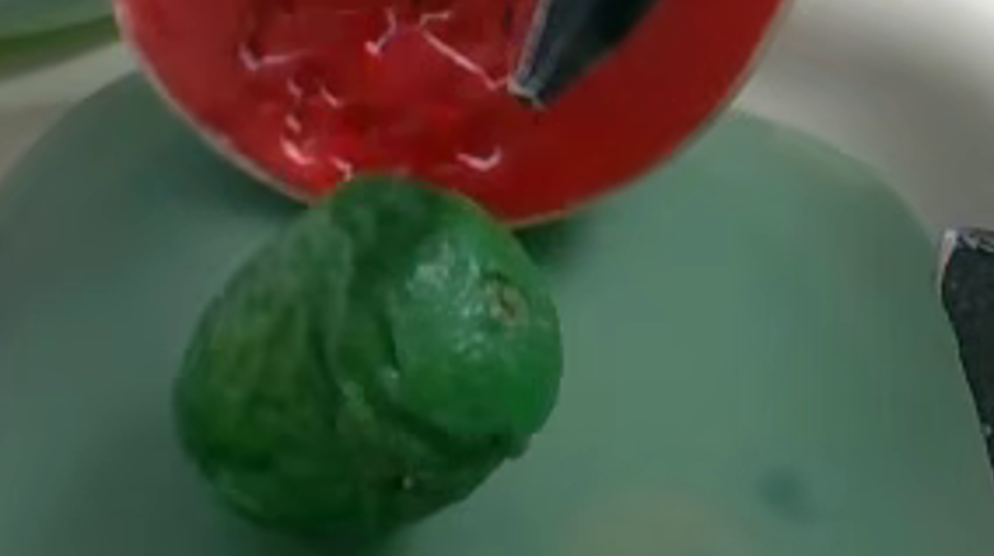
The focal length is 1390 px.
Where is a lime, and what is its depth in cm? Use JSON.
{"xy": [372, 358], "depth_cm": 19.7}
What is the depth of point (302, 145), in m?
0.302
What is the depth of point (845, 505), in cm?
25.5
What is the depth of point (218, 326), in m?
0.219
